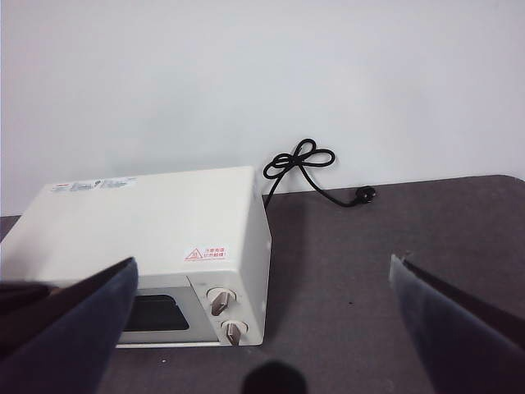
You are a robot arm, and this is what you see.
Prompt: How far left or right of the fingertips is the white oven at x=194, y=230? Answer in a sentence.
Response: The lateral move that lines the hand up with the white oven at x=194, y=230 is 98 mm left.

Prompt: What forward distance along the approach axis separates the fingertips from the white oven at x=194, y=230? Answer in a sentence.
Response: To be level with the white oven at x=194, y=230, the gripper must still advance 323 mm.

